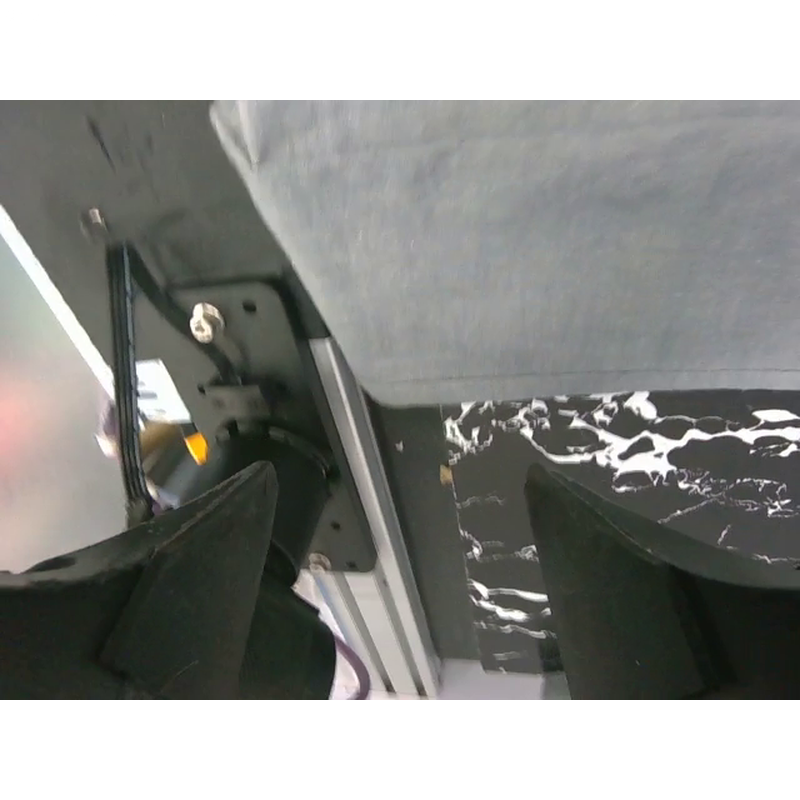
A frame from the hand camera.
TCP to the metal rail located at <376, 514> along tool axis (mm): 55
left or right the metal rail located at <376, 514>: left
